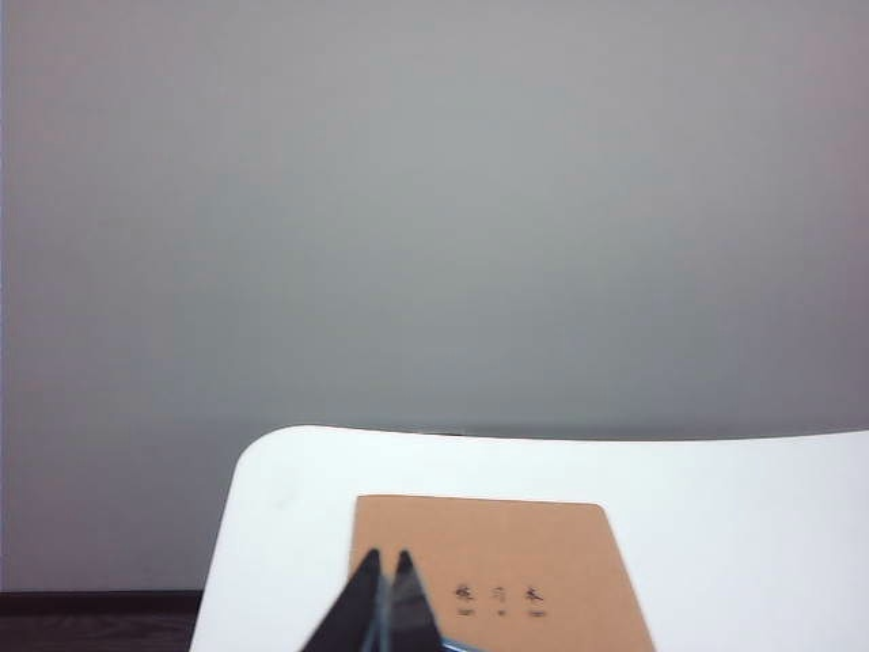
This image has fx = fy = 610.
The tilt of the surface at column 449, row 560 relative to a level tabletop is 1°.
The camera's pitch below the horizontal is 29°.
